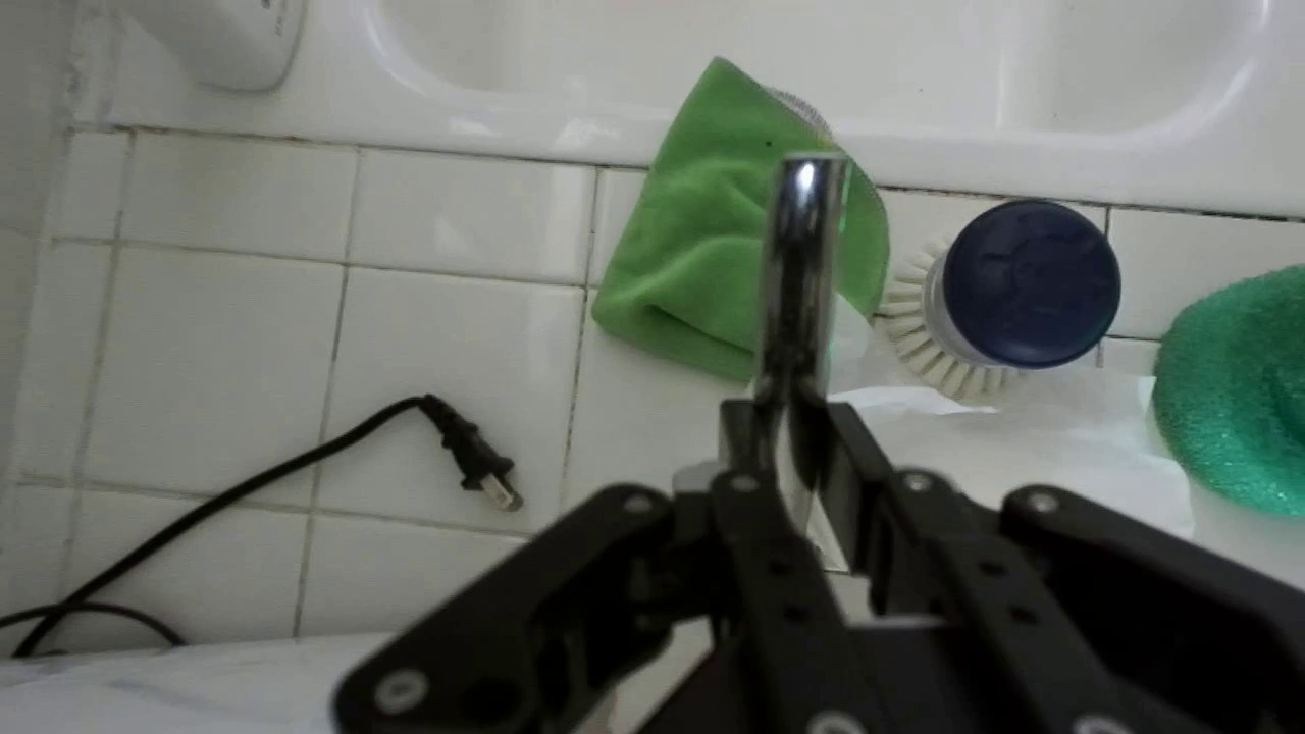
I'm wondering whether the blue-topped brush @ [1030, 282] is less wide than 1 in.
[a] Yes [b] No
b
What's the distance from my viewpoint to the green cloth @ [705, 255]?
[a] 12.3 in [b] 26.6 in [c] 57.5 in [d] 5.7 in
a
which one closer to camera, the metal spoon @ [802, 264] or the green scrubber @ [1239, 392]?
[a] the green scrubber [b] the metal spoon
b
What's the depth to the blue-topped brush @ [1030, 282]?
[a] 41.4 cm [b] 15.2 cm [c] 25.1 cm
c
